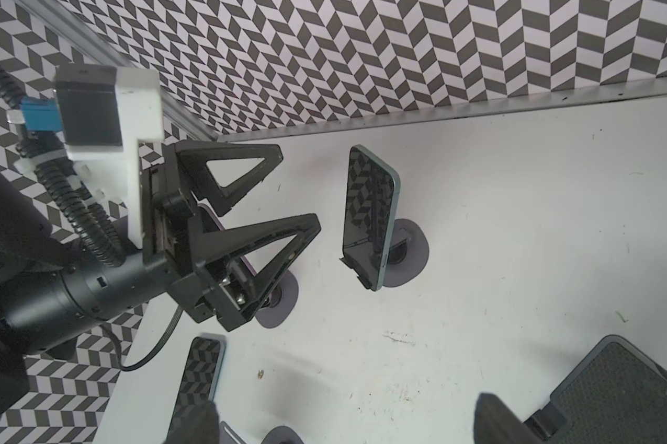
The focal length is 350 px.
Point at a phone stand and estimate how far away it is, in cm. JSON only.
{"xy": [408, 249], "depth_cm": 44.2}
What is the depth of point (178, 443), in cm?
8.1
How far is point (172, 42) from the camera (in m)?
0.565
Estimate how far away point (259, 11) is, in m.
0.452
